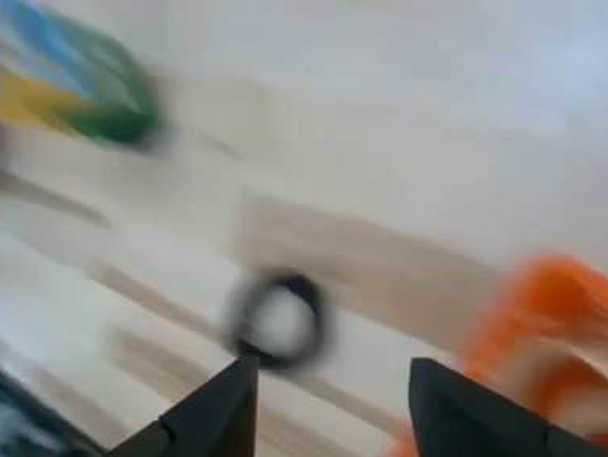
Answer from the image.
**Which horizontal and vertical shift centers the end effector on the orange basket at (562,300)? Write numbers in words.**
sixty-nine millimetres to the right, one millimetre up

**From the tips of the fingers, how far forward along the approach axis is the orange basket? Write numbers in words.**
forty-two millimetres

